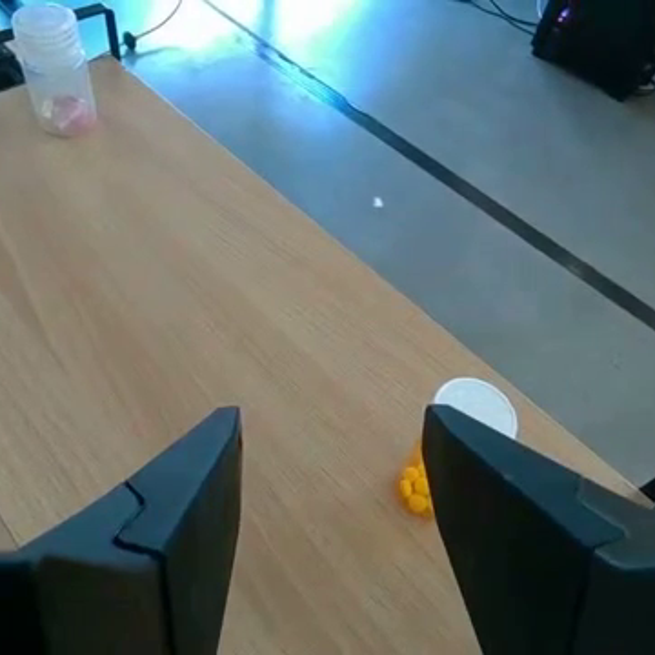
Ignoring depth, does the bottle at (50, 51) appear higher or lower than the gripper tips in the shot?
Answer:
higher
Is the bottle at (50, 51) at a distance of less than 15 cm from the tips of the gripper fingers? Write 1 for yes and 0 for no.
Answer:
0
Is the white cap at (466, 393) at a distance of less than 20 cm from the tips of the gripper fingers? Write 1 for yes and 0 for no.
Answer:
1
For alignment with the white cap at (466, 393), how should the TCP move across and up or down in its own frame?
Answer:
4.5 cm to the right; 2.8 cm down
